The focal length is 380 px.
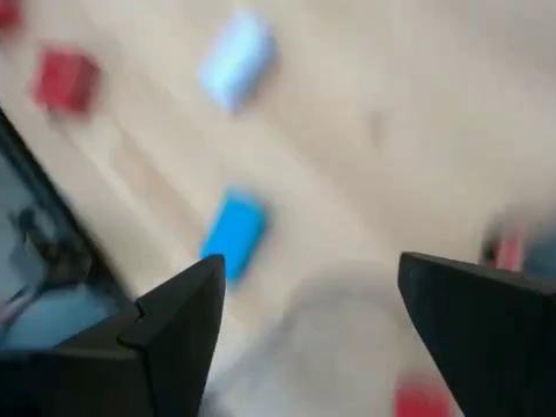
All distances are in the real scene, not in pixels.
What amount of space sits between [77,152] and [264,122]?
196 mm

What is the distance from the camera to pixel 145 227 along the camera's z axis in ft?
1.092

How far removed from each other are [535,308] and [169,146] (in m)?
0.308

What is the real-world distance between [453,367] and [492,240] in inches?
7.42

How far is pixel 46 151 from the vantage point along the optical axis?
0.380 metres

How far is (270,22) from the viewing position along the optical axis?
30.4cm

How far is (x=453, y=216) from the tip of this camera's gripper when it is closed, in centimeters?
17.6

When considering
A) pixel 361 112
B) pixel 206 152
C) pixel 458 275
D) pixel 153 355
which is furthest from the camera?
pixel 206 152

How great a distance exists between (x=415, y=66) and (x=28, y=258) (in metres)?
0.334

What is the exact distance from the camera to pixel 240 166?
30.5 cm

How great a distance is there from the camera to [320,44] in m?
0.289

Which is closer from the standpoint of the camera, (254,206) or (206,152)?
(254,206)

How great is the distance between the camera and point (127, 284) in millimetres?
336

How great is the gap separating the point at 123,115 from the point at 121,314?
320 mm

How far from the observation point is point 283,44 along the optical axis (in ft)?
0.982

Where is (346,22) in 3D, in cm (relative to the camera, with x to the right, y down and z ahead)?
(5.2, -14.0, 28.3)

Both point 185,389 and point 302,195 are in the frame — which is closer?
point 185,389

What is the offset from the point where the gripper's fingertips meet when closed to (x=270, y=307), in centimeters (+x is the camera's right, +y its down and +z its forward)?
(-1.7, 5.7, 18.0)

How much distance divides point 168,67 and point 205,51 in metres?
0.038

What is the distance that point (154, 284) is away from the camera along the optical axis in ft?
1.070

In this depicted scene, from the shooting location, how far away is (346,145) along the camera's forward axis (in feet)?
0.909

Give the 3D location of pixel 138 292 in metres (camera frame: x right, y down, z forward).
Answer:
(-0.122, 0.074, 0.331)

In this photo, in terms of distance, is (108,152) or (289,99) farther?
(108,152)

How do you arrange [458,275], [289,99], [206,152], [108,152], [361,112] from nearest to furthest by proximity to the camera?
[458,275]
[361,112]
[289,99]
[206,152]
[108,152]

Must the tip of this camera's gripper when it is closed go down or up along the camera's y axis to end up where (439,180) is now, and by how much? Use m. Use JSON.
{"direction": "up", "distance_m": 0.038}

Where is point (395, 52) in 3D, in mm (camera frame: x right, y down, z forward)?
(84, -112, 269)

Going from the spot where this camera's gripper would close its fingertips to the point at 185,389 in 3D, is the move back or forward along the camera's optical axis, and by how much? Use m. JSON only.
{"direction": "back", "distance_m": 0.034}
